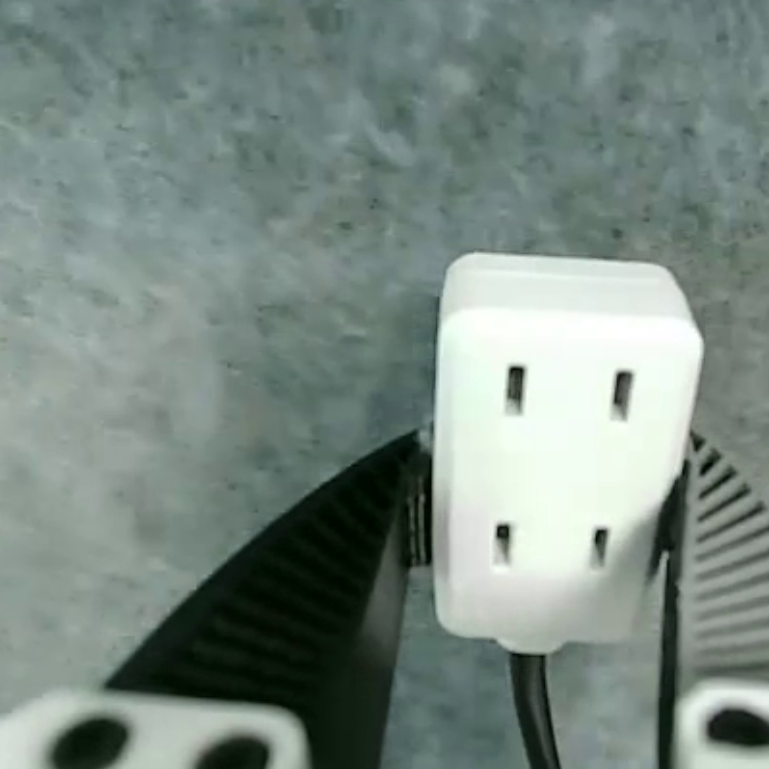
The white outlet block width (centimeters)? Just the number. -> 3.3
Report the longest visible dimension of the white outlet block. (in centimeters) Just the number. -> 5.7
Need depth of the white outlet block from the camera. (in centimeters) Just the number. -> 10.6
